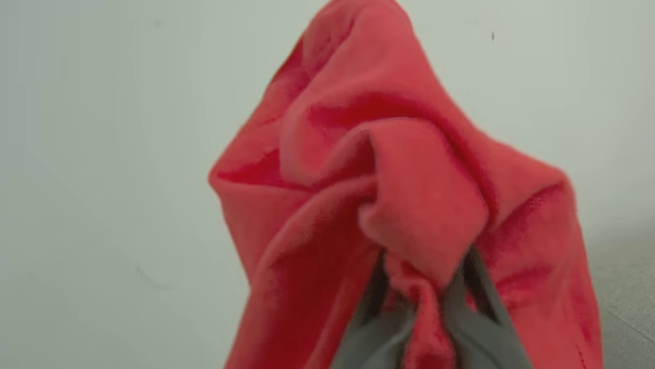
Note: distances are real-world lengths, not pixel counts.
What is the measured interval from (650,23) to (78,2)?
0.695m

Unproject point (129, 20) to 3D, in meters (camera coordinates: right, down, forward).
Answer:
(-0.163, -0.137, 0.453)

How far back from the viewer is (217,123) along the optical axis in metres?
0.506

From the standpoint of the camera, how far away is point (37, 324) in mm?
512

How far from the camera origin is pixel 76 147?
0.473 meters

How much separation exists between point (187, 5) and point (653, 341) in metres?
0.558

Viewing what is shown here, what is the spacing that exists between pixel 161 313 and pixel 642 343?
0.511m

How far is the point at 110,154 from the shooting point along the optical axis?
484mm

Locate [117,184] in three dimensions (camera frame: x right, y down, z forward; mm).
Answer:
(-191, 1, 494)

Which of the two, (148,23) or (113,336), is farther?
(113,336)

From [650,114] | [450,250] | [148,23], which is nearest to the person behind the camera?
[450,250]

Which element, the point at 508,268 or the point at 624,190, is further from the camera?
the point at 624,190

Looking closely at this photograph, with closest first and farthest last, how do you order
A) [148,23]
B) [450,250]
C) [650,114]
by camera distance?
[450,250], [148,23], [650,114]

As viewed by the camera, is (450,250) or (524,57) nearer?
(450,250)

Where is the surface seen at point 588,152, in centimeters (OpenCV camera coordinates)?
(39.2, -5.0, 69.9)

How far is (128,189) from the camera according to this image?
0.499 metres

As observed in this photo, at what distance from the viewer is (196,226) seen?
53.3cm

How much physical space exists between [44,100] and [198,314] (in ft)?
0.851

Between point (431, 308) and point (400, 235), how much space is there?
0.013 meters

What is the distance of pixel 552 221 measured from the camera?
9.9cm

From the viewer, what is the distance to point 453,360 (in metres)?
0.075

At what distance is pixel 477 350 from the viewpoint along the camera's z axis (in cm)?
7.2

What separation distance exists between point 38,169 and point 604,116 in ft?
2.280
